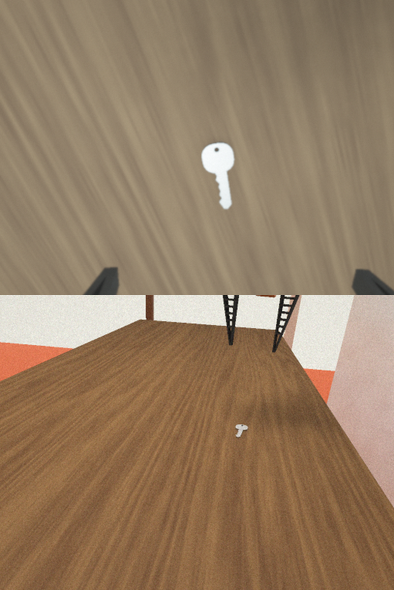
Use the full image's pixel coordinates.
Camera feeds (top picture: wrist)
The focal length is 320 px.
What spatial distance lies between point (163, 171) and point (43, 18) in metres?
0.122

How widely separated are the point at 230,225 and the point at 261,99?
98 mm

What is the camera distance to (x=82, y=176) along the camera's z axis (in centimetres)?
22.7

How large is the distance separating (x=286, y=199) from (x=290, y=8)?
0.422 feet

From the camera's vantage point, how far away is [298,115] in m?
0.214

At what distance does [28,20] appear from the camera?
0.193 m

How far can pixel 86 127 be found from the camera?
0.215 meters

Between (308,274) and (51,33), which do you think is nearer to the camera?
(51,33)

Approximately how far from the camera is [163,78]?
0.205 metres

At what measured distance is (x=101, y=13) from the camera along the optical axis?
0.632ft

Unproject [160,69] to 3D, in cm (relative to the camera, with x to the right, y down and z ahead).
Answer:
(-2.3, -5.0, 20.4)

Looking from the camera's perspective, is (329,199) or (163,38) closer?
(163,38)

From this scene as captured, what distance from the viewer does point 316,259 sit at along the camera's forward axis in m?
0.253

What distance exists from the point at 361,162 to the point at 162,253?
0.532ft

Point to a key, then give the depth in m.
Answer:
(219, 168), 0.222 m

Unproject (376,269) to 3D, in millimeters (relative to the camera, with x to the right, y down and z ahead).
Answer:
(144, 98, 256)

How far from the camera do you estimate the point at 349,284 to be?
0.261 metres

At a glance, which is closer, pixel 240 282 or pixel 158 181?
pixel 158 181
